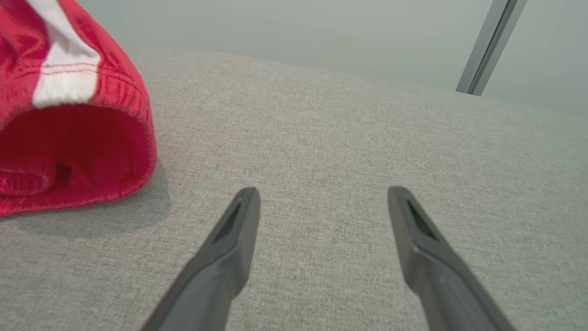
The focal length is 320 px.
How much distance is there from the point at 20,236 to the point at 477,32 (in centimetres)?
74.2

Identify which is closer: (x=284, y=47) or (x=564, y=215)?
(x=564, y=215)

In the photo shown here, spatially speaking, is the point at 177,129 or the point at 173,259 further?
the point at 177,129

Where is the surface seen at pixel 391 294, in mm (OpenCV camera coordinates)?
(53, 70, 175)

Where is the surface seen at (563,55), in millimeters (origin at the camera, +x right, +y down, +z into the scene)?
(570, -232, 614)

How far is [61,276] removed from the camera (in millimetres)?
177

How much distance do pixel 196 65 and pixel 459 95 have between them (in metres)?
0.34

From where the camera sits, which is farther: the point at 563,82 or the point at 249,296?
the point at 563,82

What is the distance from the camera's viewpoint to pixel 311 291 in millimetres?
175

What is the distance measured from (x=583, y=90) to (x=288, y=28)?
665 millimetres

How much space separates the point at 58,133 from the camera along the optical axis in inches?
8.33

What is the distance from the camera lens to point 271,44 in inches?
27.08

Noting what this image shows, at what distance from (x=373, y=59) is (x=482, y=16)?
0.23m

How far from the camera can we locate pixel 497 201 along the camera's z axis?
0.23 metres

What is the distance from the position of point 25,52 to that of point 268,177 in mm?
145

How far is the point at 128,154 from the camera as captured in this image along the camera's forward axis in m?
0.22

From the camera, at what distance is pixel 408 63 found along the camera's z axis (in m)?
0.67

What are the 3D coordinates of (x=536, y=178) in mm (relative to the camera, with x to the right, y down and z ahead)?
(209, 11, 258)

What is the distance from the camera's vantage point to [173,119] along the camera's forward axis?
292 mm

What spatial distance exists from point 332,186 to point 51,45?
0.17 metres

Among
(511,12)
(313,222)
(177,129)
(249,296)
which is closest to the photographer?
(249,296)

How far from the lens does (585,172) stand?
27.1 cm

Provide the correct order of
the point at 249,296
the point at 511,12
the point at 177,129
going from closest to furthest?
the point at 249,296, the point at 177,129, the point at 511,12
